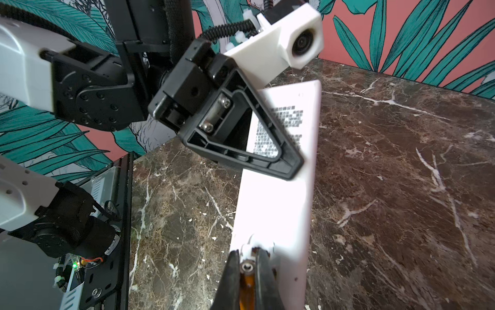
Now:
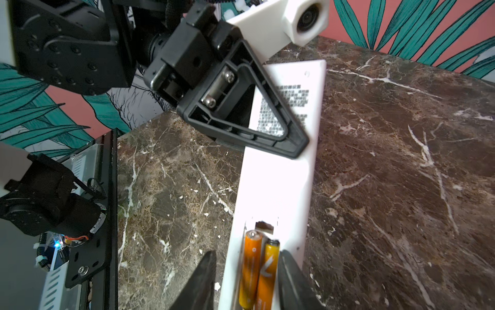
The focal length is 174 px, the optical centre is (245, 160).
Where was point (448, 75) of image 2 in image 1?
[456, 96]
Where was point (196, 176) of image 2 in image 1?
[205, 198]
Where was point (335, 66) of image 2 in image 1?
[339, 89]
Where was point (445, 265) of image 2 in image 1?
[465, 301]
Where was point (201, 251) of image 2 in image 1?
[208, 277]
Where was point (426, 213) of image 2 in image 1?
[440, 243]
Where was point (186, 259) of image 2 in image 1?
[194, 284]
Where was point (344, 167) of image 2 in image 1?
[350, 191]
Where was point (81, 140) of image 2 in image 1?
[101, 163]
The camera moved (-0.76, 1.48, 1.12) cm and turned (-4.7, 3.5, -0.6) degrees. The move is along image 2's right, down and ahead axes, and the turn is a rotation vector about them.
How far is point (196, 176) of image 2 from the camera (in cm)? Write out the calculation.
Same point in image 1: (205, 198)
Lens distortion: small
Without the rotation = (205, 198) rotated by (4.7, -3.5, 0.6) degrees = (194, 183)
Parallax in y = 183 - 176 = 7 px, too small to triangulate
Depth by eye ≈ 35.8 cm
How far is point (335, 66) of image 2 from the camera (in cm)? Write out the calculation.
Same point in image 1: (339, 89)
Lens distortion: small, but non-square pixels can throw off triangulation
Depth by eye ≈ 45.2 cm
